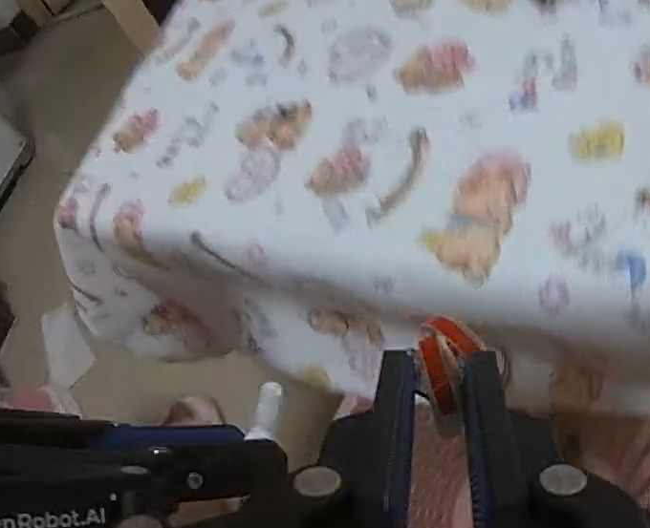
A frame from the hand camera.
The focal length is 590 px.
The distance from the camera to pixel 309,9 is 29 cm.
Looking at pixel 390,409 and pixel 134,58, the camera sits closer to pixel 390,409.
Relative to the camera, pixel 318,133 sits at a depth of 23 cm.
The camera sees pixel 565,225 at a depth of 16 cm.
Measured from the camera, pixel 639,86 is 17 cm away.
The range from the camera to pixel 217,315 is 30 cm.
